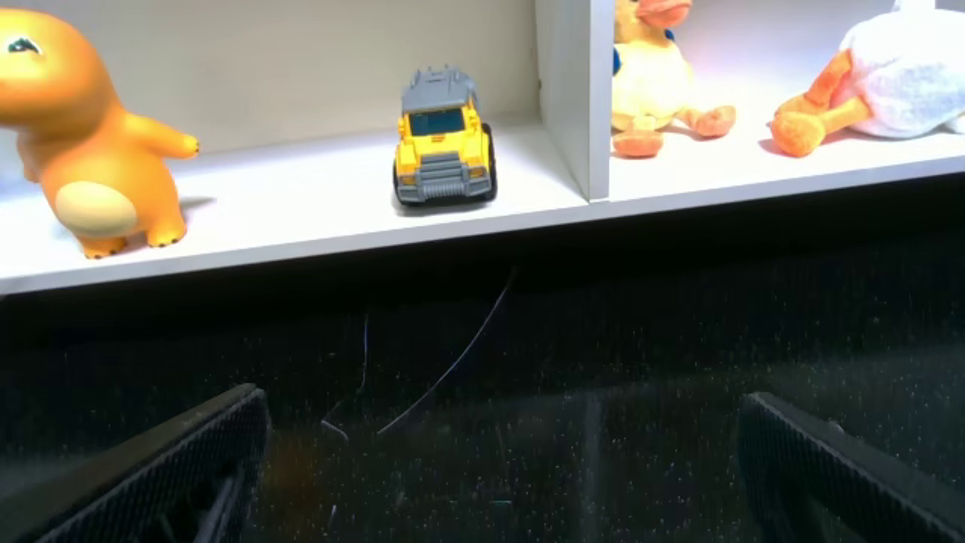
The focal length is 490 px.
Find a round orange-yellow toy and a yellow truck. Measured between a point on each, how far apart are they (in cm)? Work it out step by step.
Round orange-yellow toy: pixel (92, 148), depth ≈ 27.8 cm
Yellow truck: pixel (444, 171), depth ≈ 28.4 cm
Offset in the image plane ≈ 20.2 cm
Depth offset = 28.4 - 27.8 = 0.6 cm
Distance = √(offset in the image plane² + depth offset²) = √(20.2² + 0.6²) = 20.2 cm
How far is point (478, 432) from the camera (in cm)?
28.4
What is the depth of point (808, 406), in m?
0.272
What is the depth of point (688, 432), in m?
0.267
